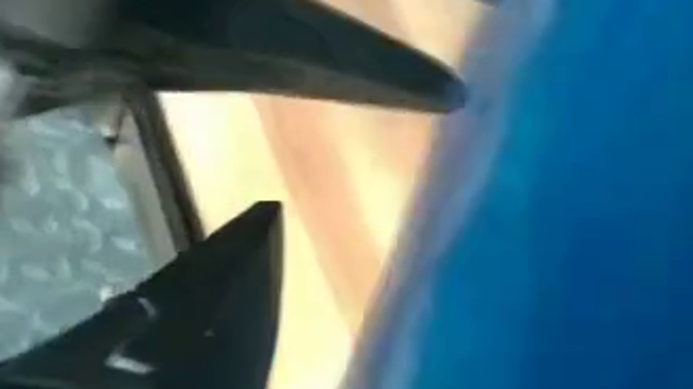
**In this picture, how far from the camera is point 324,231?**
23.0 cm

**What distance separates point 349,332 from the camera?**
22.7 cm

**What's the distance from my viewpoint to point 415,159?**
19.1 cm

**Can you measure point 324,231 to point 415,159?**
5.1 cm

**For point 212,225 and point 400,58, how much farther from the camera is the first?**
16.7 cm

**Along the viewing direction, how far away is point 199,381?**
6.9 cm

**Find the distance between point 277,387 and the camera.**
26.8 cm

